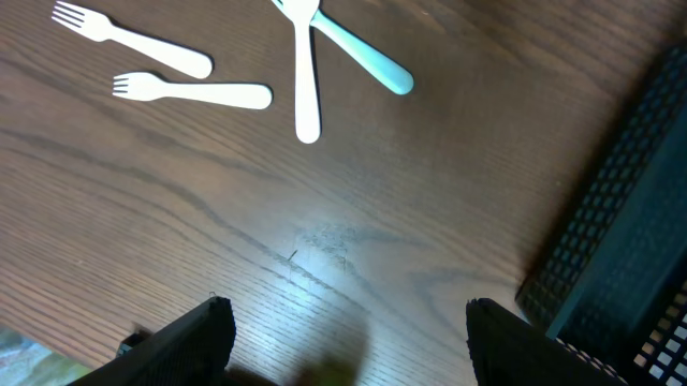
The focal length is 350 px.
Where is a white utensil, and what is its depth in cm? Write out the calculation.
Location: (140, 86)
Endpoints: (113, 84), (272, 95)
Size in pixels = √((272 − 113)² + (95 − 84)²) = 159 px
Physical size ≈ 16.0 cm
Distance = focal length × physical size ÷ size in pixels = 350 × 16.0 ÷ 159 = 35.2 cm
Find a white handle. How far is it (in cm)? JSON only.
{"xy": [191, 62], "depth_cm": 33.0}
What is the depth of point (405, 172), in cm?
32.1
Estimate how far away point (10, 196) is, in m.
0.357
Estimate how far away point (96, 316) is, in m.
0.357
